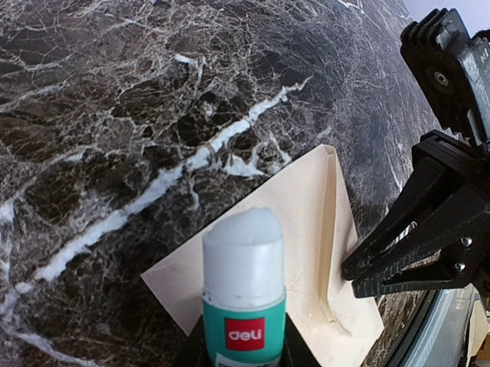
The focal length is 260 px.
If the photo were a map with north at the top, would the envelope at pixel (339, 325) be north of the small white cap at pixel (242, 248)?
no

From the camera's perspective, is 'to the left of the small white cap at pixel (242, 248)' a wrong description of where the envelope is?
yes

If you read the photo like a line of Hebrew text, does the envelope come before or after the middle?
before

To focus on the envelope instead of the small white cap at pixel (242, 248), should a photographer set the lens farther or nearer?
farther

